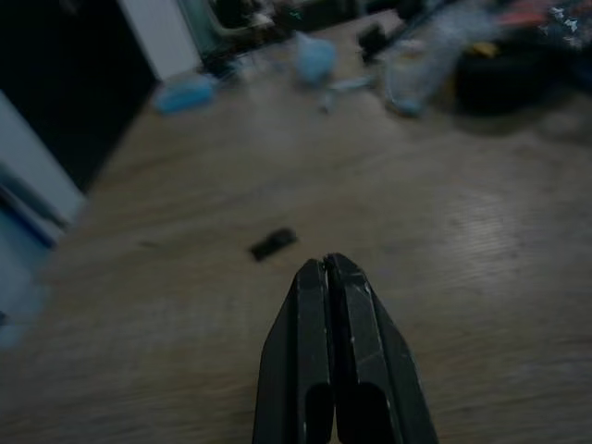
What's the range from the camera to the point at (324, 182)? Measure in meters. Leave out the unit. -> 0.315
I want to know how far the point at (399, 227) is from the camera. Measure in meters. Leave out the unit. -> 0.252
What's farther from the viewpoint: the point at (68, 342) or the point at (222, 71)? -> point at (222, 71)
